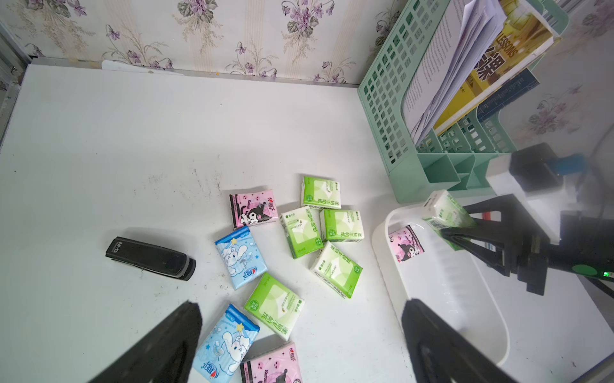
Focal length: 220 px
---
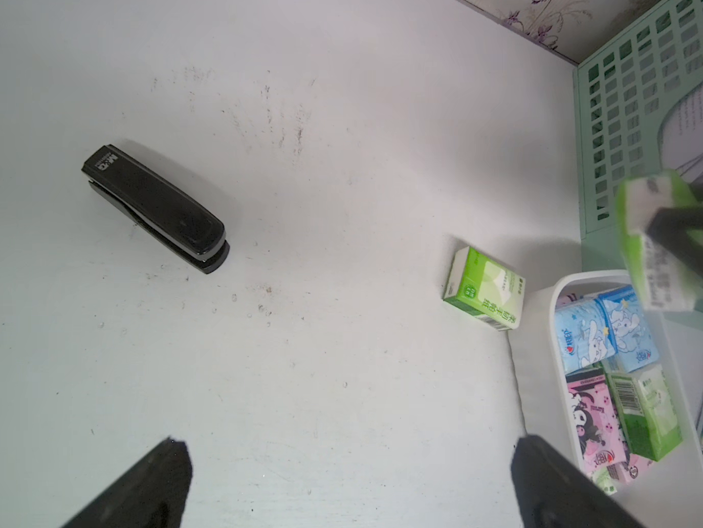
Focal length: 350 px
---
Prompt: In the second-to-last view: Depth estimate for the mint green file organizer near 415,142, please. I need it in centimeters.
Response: That's 42.9 cm.

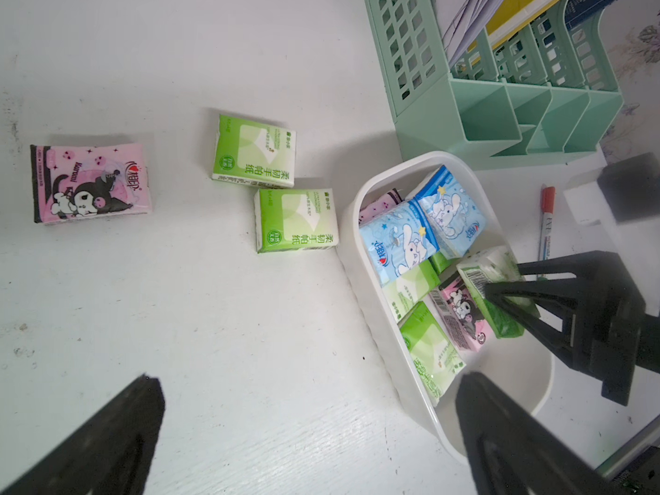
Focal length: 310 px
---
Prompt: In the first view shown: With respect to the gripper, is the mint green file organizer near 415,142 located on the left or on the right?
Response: Should be right.

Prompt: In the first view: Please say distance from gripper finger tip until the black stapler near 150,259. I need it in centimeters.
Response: Approximately 27.4 cm.

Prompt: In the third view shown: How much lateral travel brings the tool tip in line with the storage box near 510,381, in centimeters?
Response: Approximately 20.8 cm right.

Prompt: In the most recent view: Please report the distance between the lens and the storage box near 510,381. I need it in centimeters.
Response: About 33.0 cm from the camera.

